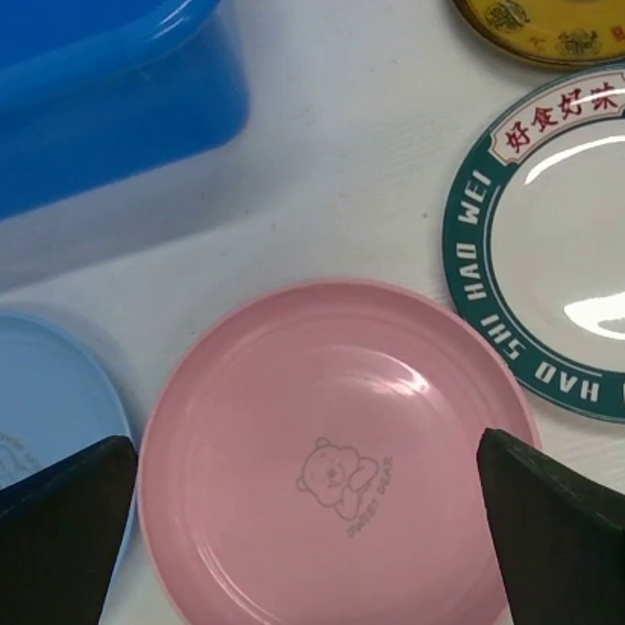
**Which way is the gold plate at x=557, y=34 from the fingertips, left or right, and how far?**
My estimate is 13.0 cm right.

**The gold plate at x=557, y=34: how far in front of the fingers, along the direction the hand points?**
25.8 cm from the fingertips.

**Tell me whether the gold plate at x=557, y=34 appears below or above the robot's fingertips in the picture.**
The gold plate at x=557, y=34 appears above the robot's fingertips in the picture.

